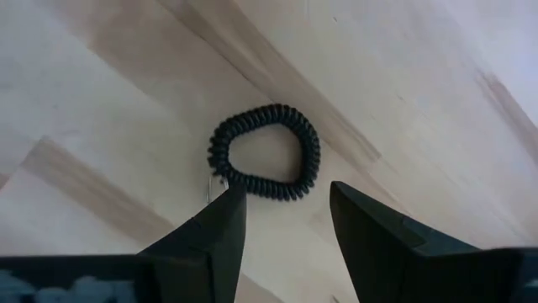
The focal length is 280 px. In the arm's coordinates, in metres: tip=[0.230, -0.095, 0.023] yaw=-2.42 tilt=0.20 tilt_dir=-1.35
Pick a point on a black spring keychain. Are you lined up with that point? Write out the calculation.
Black spring keychain: pixel (265, 160)
Spot straight below the gripper: (279, 168)
Error right in the picture ≈ -0.007 m
Error up in the picture ≈ 0.005 m
Picture right, in the arm's axes = (cos(yaw), sin(yaw)) = (cos(-2.42), sin(-2.42)) = (-0.751, -0.661)
Picture up, in the arm's axes = (-sin(yaw), cos(yaw)) = (0.661, -0.751)
Move = error right × picture right + error up × picture up = -0.007 × (-0.751, -0.661) + 0.005 × (0.661, -0.751) = (0.009, 0.001) m
Target = tip + move = (0.230, -0.095) + (0.009, 0.001) = (0.239, -0.094) m
Distance to move = √(0.009² + 0.001²) = 0.009 m
Lined up (within 0.02 m)? 0.009 < 0.02, so yes
